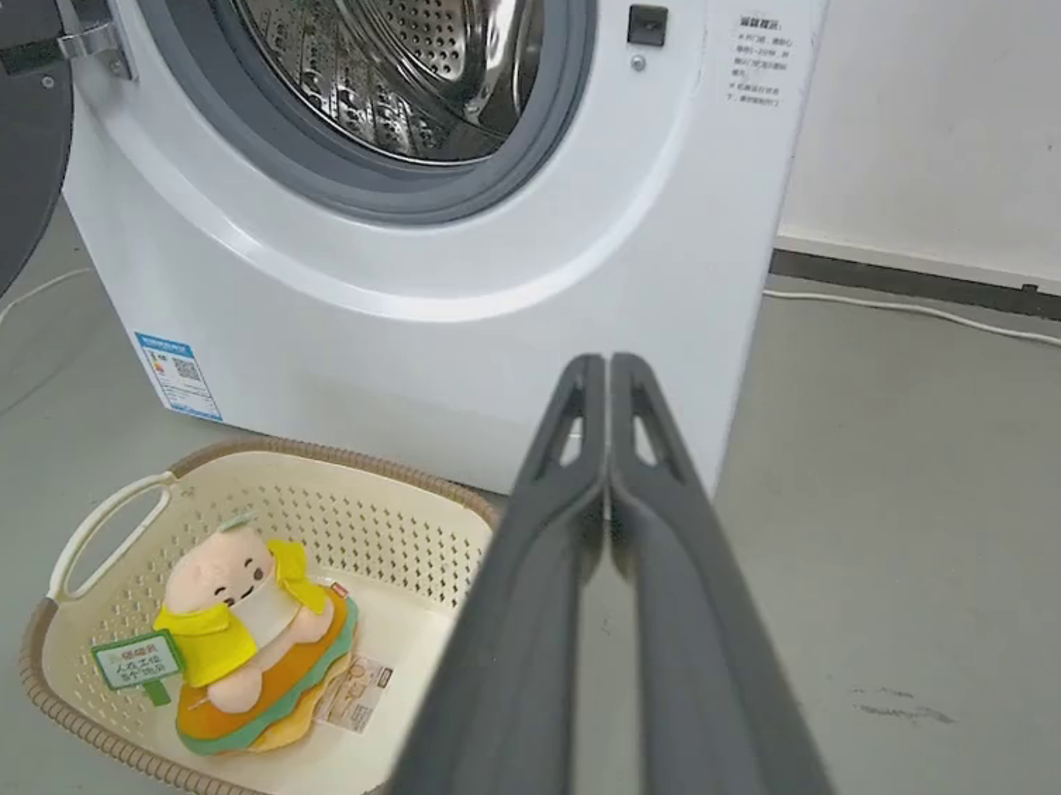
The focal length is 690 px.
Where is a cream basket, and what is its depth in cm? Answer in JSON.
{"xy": [397, 528], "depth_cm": 58.4}
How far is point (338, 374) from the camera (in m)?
0.635
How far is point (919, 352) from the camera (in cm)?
93.0
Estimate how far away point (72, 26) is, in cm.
48.3
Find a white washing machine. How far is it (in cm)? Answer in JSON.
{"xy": [421, 54], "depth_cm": 82.2}
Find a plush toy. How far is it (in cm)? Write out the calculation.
Pixel: (259, 624)
Endpoints: (237, 520), (282, 745)
Apparent span = sqrt((282 - 237)^2 + (745 - 520)^2) = 229 px
Physical span ≈ 16.9 cm
Depth = focal length * physical span / apparent span = 690 * 16.9 / 229 = 50.9 cm
